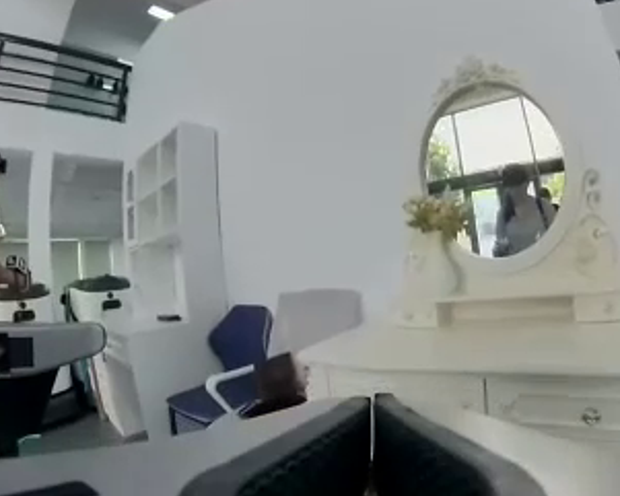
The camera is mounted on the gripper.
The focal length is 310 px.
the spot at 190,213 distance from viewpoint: 67.8 inches
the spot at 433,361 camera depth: 23.3 inches
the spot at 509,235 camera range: 31.7 inches
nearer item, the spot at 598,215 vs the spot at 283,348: the spot at 598,215
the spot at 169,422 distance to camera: 55.9 inches
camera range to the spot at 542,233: 29.1 inches
